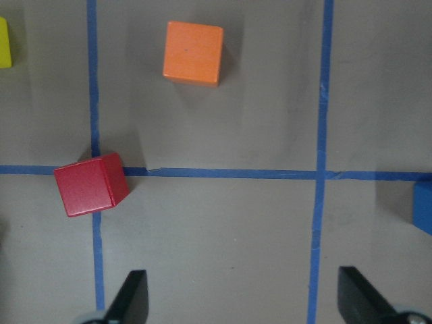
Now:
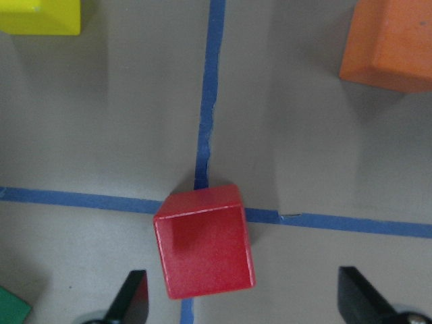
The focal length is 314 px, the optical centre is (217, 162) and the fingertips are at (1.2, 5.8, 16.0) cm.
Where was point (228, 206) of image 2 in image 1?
[93, 160]
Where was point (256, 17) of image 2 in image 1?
[118, 48]
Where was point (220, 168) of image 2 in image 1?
[106, 143]
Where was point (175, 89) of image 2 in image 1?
[72, 96]
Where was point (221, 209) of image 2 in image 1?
[90, 161]
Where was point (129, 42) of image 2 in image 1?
[43, 69]
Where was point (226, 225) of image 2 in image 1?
[95, 170]
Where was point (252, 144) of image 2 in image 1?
[124, 126]
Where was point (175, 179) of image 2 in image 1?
[78, 152]
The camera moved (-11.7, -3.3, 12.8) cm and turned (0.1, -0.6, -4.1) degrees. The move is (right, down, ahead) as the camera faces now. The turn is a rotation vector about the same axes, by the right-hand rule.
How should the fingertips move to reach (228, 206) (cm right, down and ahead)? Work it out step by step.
In image 1: (93, 160)
Lens distortion: small
Corrected for the turn = (93, 160) rotated by (-0.1, 0.6, 4.1) degrees = (97, 152)
Parallax in x = 97 − 228 = -131 px
Pixels from centre = 97 − 217 = -120 px
Depth = (focal length × move right − pixels from centre × move ahead) ÷ parallax = (314 × (-11.7) − (-120) × 12.8) ÷ (-131) = (-3673.8 − (-1536)) ÷ (-131) = -2137.8 ÷ (-131) = 16.3 cm
Right of the camera = (x − centre x) × depth ÷ focal length = (228 − 217) × 16.3 ÷ 314 = 0.6 cm
Down from the camera = (y − centre y) × depth ÷ focal length = (206 − 162) × 16.3 ÷ 314 = 2.3 cm
From the fingertips = (right, down, depth) − fingertips = (0.6, 2.3, 16.3) − (1.2, 5.8, 16.0) = (-0.6, -3.5, 0.3) cm
Between the fingers? no
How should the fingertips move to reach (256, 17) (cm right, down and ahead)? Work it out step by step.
In image 1: (118, 48)
Lens distortion: small
Corrected for the turn = (118, 48) rotated by (-0.1, 0.6, 4.1) degrees = (130, 42)
Parallax in x = 130 − 256 = -126 px
Pixels from centre = 130 − 217 = -87 px
Depth = (focal length × move right − pixels from centre × move ahead) ÷ parallax = (314 × (-11.7) − (-87) × 12.8) ÷ (-126) = (-3673.8 − (-1113.6)) ÷ (-126) = -2560.2 ÷ (-126) = 20.3 cm
Right of the camera = (x − centre x) × depth ÷ focal length = (256 − 217) × 20.3 ÷ 314 = 2.5 cm
Down from the camera = (y − centre y) × depth ÷ focal length = (17 − 162) × 20.3 ÷ 314 = -9.4 cm
From the fingertips = (right, down, depth) − fingertips = (2.5, -9.4, 20.3) − (1.2, 5.8, 16.0) = (1.3, -15.2, 4.3) cm
Between the fingers? no
